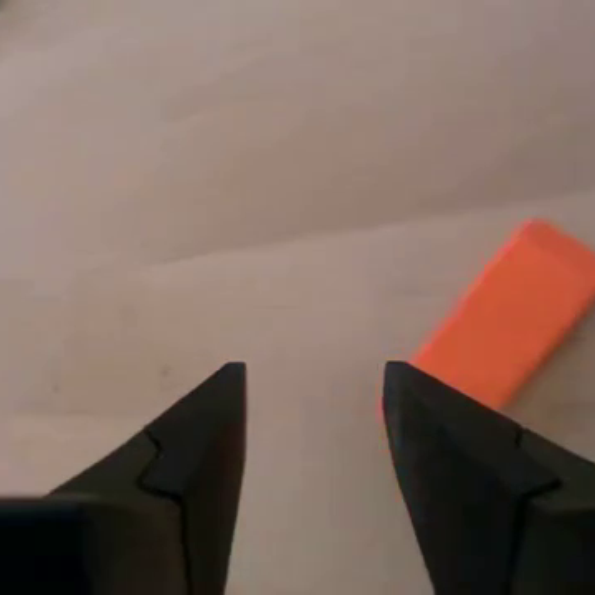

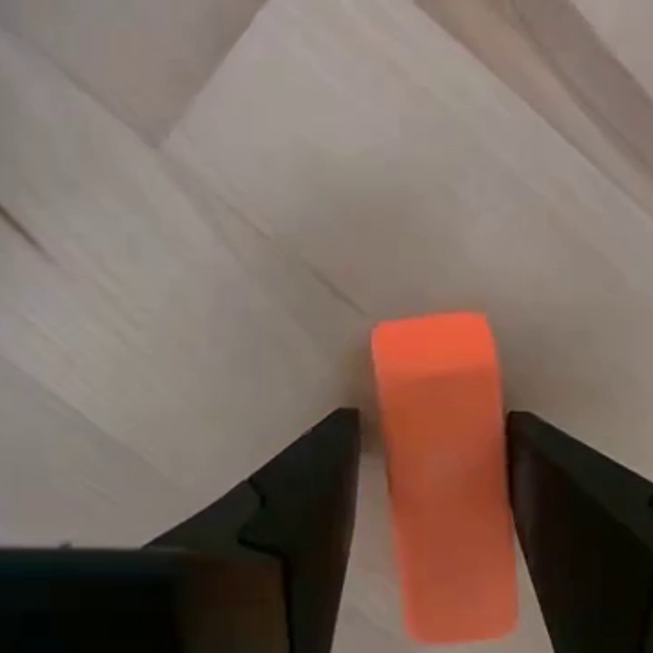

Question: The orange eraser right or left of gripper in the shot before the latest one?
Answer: right

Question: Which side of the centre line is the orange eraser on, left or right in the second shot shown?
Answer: right

